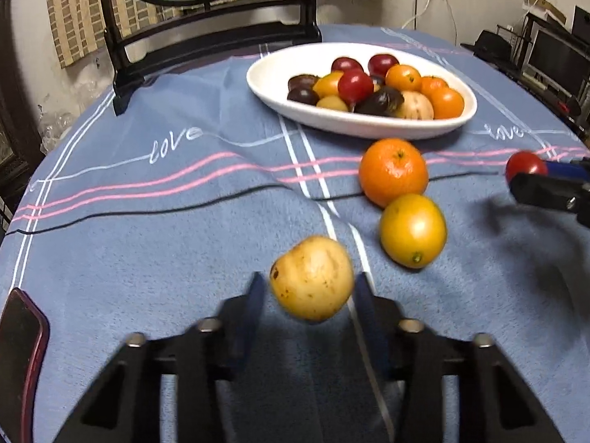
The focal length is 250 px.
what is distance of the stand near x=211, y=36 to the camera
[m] It's roughly 0.32 metres from the lens.
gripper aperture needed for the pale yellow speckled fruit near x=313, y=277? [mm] About 37 millimetres, judging by the image.
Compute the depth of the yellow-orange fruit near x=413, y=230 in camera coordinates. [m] It's about 0.11 metres away.
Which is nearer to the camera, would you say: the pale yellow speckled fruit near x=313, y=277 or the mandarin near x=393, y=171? The pale yellow speckled fruit is closer.
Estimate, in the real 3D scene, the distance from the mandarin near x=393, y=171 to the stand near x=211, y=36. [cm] Roughly 39 centimetres.
